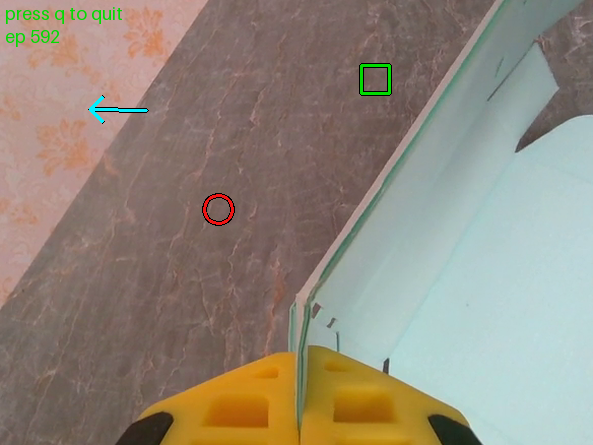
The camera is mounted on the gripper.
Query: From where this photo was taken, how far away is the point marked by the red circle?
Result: The camera sees the point marked by the red circle at a depth of 31.8 cm.
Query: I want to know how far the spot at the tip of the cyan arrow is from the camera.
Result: From the lens, the spot at the tip of the cyan arrow is about 38.3 cm away.
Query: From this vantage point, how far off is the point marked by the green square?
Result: The point marked by the green square has a depth from the camera of 31.7 cm.
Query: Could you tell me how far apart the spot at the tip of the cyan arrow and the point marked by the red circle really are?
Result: The distance separating the spot at the tip of the cyan arrow and the point marked by the red circle is roughly 18.1 cm.
